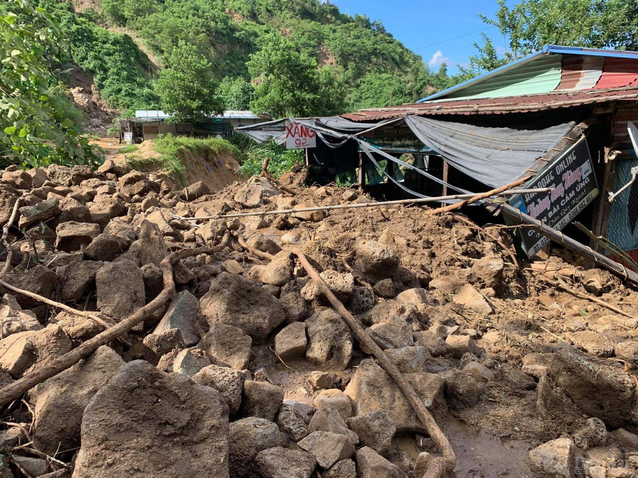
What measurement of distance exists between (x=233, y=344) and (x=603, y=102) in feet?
18.8

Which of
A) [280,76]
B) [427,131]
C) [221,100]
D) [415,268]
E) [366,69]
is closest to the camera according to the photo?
[415,268]

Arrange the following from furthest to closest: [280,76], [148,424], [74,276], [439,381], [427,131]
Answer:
[280,76] → [427,131] → [74,276] → [439,381] → [148,424]

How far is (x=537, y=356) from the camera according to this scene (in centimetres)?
345

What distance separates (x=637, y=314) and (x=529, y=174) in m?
2.00

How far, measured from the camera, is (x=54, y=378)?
82.0 inches

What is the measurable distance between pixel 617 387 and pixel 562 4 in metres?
20.0

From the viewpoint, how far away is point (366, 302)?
4012mm

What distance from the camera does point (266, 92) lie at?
21547mm

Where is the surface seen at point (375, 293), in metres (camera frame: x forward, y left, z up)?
(4.37, -0.55, -0.53)

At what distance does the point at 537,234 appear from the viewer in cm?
576

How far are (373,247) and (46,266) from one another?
2777 mm

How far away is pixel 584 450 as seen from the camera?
2.43m

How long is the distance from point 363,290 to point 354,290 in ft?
0.27

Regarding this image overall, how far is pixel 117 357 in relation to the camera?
7.59ft

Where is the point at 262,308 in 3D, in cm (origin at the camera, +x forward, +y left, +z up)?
(337, 42, -52)

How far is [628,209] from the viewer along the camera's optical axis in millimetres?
7004

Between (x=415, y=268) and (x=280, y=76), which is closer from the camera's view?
(x=415, y=268)

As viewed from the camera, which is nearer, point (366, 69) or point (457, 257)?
point (457, 257)

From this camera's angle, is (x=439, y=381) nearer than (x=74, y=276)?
Yes

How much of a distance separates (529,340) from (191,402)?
10.7 feet

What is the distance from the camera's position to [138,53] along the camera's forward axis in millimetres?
36219

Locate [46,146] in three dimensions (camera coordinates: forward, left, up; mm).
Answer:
(6965, 4214, 1425)
